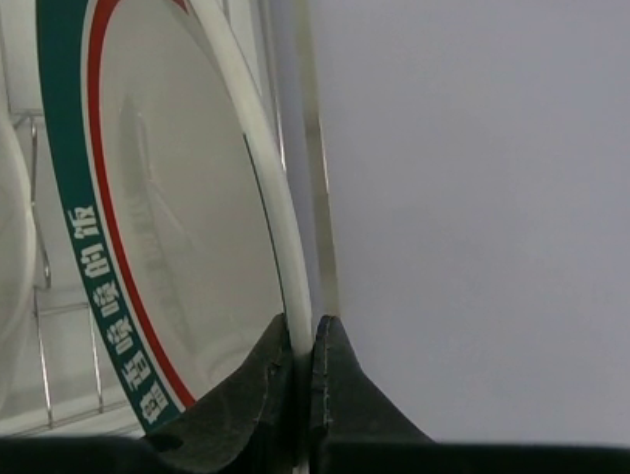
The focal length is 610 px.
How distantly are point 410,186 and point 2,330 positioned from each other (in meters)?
0.301

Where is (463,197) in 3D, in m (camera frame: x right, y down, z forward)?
(0.105, -0.028, 0.428)

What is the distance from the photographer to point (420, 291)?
46.3 cm

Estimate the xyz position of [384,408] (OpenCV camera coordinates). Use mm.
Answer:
(10, 25, 89)

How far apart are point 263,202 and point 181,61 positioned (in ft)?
0.241

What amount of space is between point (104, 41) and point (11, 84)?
0.190m

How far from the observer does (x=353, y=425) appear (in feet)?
0.265

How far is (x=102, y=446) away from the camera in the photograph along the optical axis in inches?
1.34

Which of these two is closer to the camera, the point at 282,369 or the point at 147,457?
the point at 147,457

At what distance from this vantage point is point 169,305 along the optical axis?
0.701ft

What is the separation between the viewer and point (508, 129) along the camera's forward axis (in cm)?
39.8

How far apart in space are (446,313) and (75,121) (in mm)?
316

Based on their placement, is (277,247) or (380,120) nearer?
(277,247)

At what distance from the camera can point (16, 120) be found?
34.0 cm

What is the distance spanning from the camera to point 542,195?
0.388 meters

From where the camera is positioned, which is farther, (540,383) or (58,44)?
(540,383)

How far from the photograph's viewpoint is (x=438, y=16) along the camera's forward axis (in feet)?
1.384

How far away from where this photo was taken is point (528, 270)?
0.401 metres

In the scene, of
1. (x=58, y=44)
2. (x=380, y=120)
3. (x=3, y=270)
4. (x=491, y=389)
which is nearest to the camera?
(x=58, y=44)

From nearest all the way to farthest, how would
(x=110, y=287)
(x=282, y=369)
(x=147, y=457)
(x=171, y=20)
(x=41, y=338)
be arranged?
1. (x=147, y=457)
2. (x=282, y=369)
3. (x=171, y=20)
4. (x=110, y=287)
5. (x=41, y=338)

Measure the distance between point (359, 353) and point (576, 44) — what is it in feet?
0.943

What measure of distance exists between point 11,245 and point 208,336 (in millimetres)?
112

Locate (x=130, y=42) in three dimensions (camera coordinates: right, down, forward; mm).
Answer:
(-55, -58, 184)
